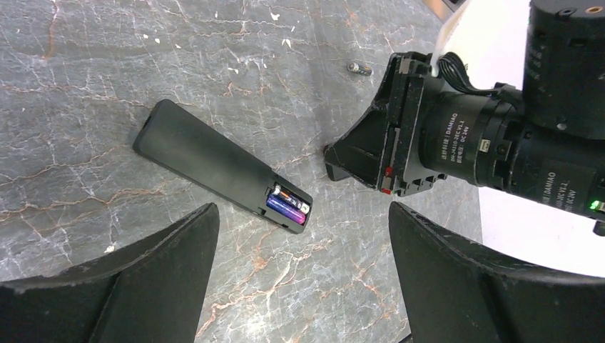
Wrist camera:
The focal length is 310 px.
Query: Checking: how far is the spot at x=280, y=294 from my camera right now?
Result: Roughly 255 millimetres.
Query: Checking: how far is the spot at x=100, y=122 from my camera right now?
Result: Roughly 173 millimetres.
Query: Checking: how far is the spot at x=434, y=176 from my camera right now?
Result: Roughly 237 millimetres.
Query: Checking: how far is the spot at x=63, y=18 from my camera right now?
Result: Roughly 164 millimetres.
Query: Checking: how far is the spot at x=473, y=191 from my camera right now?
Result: Roughly 665 millimetres.
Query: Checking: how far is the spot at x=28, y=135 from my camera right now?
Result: Roughly 150 millimetres.
